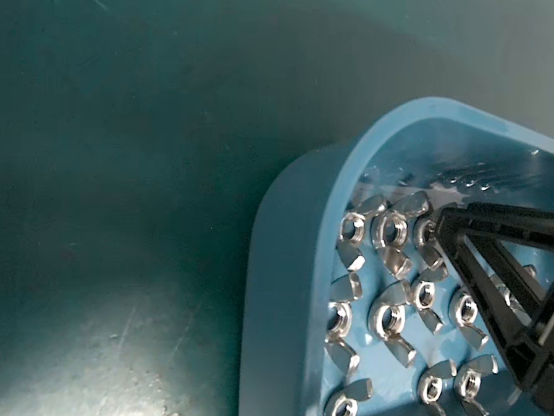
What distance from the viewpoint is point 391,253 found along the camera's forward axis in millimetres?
190

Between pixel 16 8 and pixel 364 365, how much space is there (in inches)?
6.57

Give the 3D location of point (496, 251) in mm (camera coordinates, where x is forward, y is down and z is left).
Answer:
(169, 18, -98)

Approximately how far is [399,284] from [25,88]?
5.97 inches

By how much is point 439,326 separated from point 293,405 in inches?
5.10

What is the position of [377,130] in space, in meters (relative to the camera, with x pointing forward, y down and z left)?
(0.108, -0.019, -0.027)

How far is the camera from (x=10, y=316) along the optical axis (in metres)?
0.130

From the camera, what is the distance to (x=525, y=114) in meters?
0.249

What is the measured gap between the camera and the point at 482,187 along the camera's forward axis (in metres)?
0.210

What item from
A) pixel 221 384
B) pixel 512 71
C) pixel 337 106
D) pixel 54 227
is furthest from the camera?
pixel 512 71

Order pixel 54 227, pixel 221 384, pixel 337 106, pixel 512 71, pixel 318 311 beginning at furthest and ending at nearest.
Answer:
1. pixel 512 71
2. pixel 337 106
3. pixel 221 384
4. pixel 54 227
5. pixel 318 311

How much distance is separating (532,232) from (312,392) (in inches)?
4.44

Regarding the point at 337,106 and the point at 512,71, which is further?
the point at 512,71

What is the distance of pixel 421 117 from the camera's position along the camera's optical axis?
116 millimetres

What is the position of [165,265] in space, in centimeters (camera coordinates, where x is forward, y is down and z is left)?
(14.8, 1.9, 3.5)

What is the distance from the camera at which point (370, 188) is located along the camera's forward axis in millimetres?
184

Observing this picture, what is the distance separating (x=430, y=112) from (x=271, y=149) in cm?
6.6

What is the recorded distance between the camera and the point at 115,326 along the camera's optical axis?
14.1cm

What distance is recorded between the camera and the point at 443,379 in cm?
21.5

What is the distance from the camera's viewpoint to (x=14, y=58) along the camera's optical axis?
0.432 ft

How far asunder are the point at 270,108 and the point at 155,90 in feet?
0.129

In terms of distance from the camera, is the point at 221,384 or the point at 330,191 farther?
the point at 221,384
